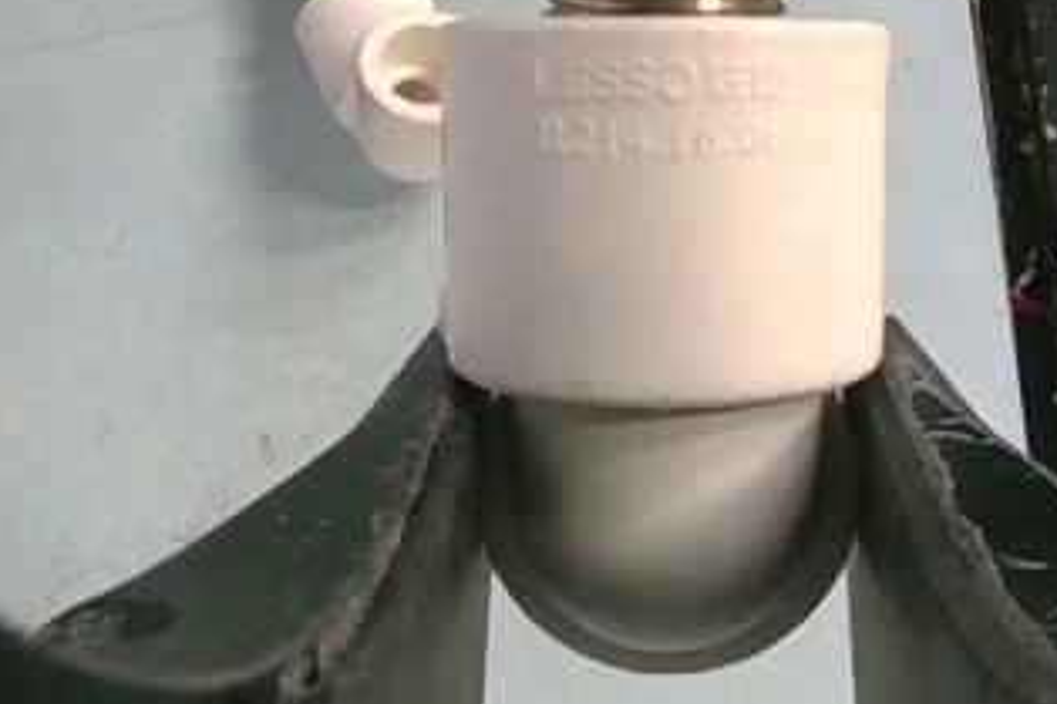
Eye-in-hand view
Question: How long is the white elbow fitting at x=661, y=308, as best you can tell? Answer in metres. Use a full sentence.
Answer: In real life, the white elbow fitting at x=661, y=308 is about 0.054 metres long.

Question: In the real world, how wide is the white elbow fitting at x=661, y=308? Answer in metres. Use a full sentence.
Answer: A grasp on the white elbow fitting at x=661, y=308 requires a jaw opening of about 0.036 metres.

